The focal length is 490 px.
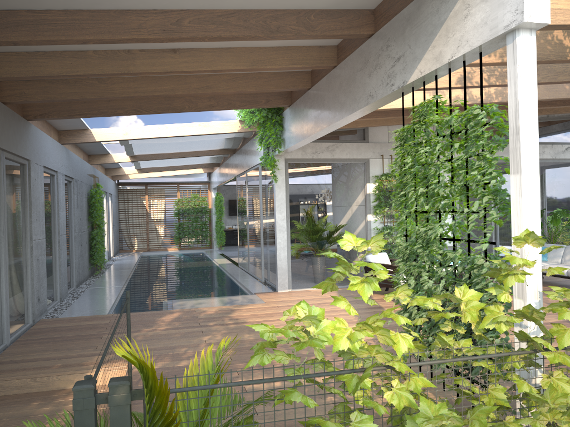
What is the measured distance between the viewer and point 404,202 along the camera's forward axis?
4654mm

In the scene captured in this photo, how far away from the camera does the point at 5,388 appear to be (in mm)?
4935

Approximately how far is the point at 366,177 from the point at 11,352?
7.03 metres

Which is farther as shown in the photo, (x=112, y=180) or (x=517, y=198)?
(x=112, y=180)

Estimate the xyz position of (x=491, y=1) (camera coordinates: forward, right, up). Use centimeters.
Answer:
(330, 138, 142)

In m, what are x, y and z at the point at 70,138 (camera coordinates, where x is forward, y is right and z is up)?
(10.07, -4.36, 1.54)

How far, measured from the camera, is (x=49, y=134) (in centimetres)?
923

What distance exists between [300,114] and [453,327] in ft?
18.3

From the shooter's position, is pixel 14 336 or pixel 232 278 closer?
pixel 14 336

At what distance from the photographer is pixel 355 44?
5632mm

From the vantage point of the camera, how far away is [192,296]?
1013 centimetres

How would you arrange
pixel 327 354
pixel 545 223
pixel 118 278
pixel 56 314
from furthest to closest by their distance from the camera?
pixel 118 278 → pixel 545 223 → pixel 56 314 → pixel 327 354

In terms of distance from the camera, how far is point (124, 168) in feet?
60.2

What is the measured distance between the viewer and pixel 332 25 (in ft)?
16.5

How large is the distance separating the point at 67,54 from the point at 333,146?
572cm

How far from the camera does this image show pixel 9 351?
591 centimetres

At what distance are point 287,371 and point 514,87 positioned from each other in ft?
7.46

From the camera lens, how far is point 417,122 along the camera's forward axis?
4.37 m

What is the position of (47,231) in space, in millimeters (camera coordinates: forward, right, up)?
(8732, -4200, -320)

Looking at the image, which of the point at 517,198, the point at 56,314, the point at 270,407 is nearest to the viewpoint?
the point at 517,198

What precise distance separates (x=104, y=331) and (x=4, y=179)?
7.85 ft

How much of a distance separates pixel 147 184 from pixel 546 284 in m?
17.1

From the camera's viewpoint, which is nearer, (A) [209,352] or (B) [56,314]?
(A) [209,352]
